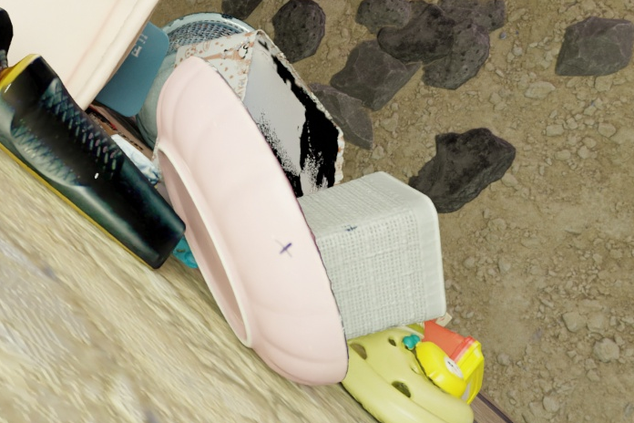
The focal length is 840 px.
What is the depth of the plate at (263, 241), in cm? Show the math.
Endpoints: (178, 65), (317, 386)
Physical size ≈ 19.1 cm
Apparent size = √((317 − 178)² + (386 − 65)²) = 350 px
Distance = focal length × physical size / apparent size = 840 × 19.1 / 350 = 45.8 cm
